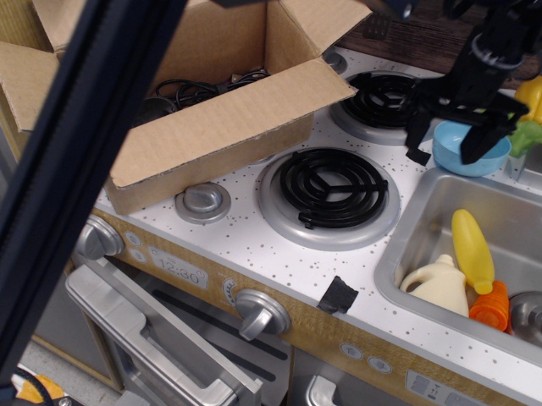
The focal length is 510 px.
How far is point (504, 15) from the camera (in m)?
0.374
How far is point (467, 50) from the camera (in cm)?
42.6
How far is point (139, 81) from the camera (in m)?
0.160
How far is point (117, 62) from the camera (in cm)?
15.1
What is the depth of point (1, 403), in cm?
18.9
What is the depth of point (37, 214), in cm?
16.1
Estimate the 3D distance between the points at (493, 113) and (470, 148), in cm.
3.8
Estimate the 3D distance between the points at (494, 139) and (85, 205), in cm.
38.3
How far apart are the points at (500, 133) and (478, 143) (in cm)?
2.1
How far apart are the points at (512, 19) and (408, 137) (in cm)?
12.9
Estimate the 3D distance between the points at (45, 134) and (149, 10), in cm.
4.9
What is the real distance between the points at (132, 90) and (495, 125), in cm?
36.8
